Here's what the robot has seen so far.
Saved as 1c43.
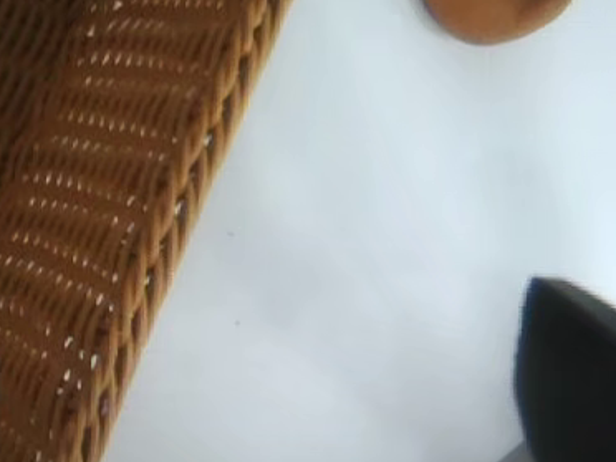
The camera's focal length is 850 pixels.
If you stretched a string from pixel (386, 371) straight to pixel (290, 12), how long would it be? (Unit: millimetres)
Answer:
211mm
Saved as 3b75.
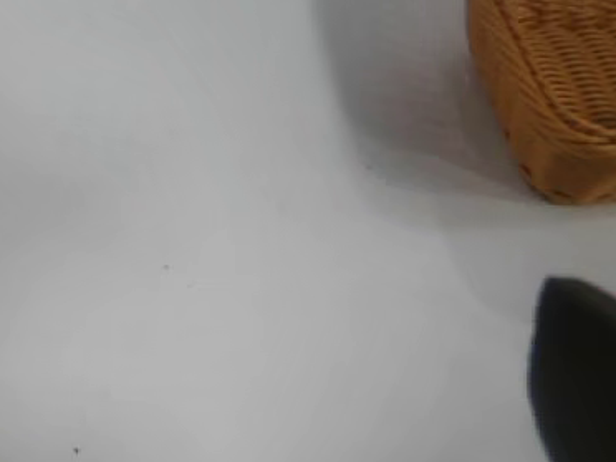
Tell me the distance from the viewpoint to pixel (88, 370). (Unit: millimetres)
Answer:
408mm
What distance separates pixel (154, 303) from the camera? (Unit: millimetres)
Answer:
429mm
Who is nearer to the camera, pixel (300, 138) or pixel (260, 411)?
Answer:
pixel (260, 411)
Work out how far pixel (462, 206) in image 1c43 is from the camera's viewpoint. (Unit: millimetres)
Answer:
491mm
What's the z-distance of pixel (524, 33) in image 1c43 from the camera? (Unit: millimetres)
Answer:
433mm
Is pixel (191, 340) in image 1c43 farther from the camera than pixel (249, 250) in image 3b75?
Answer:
no
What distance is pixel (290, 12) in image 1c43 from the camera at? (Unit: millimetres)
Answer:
376mm
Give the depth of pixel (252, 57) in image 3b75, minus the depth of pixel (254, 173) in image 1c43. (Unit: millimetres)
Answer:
138mm
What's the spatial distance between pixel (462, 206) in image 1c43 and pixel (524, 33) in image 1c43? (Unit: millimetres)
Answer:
105mm
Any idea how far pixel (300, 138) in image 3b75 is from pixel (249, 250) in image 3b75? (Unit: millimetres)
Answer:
82mm
